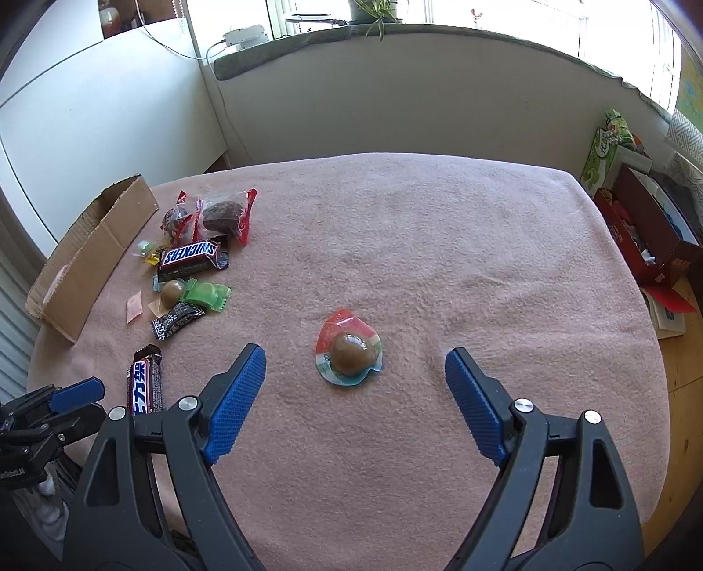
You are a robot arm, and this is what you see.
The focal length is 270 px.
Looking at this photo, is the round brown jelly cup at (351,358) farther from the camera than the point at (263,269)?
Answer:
Nope.
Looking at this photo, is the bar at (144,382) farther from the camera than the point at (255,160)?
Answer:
Nope.
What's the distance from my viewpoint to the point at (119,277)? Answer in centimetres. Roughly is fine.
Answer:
25
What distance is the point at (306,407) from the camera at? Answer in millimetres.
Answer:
143
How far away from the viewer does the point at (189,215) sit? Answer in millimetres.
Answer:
240
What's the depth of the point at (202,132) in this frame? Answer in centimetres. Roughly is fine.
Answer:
65
